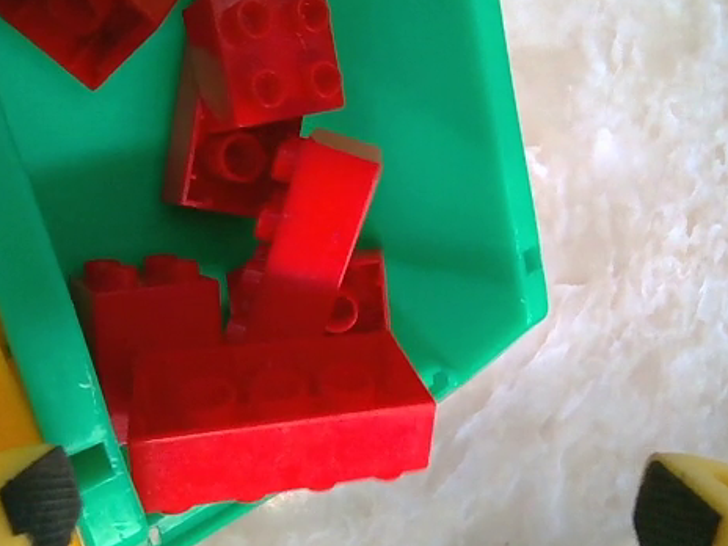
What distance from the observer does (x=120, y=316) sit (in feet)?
0.480

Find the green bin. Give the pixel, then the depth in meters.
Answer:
(469, 171), 0.153 meters

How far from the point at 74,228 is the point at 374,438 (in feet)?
0.331

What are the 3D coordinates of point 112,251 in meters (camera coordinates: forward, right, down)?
(0.174, -0.072, -0.006)

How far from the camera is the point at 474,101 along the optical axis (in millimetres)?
145

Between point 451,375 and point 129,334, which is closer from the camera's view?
point 129,334

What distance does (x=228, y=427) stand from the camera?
0.390 feet

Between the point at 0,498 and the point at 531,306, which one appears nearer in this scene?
the point at 0,498

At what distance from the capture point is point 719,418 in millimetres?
395

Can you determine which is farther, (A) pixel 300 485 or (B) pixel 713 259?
(B) pixel 713 259

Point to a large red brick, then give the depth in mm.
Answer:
(273, 425), 122 mm

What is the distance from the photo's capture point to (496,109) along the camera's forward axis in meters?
0.147

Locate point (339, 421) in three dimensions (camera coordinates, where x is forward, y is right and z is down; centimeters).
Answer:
(12.7, -0.5, 3.0)

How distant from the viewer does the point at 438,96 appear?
15.3 cm

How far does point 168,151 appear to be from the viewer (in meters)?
0.177

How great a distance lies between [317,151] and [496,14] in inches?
2.11

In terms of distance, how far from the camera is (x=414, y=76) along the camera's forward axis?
0.157 metres

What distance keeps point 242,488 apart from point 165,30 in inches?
5.04

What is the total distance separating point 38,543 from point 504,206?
117mm
